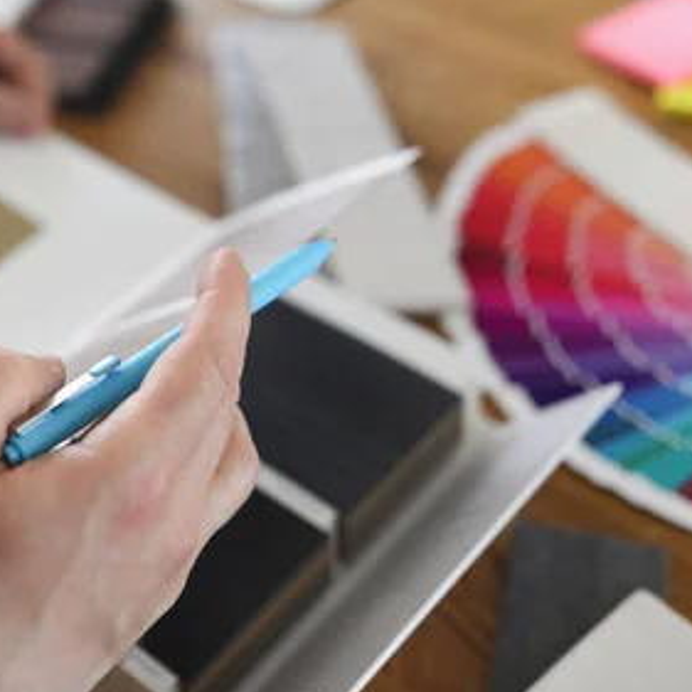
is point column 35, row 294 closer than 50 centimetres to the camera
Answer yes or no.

No

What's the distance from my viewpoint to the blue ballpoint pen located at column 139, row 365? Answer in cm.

65.0

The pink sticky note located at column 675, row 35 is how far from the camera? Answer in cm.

96.2

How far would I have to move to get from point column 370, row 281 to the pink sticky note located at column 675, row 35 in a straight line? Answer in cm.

24.3

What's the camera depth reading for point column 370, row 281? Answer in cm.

84.9

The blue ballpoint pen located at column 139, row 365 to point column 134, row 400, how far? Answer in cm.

1.9

